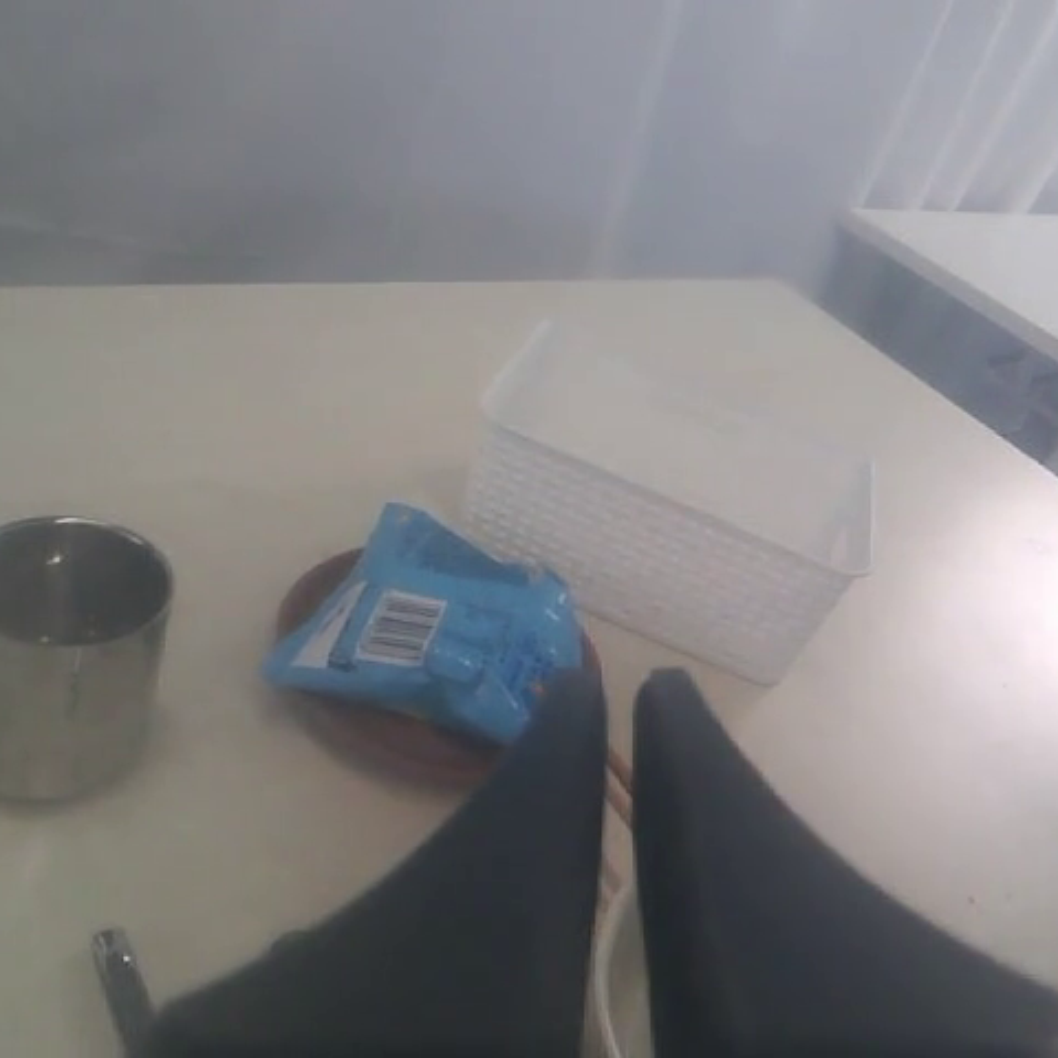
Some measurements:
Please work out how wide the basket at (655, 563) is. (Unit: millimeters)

195 millimeters

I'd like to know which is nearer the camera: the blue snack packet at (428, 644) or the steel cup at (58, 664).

The steel cup

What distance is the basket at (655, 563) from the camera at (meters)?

0.555 meters

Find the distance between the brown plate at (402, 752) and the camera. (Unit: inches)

17.5 inches

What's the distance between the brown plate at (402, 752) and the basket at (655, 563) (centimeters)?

16.8 centimeters

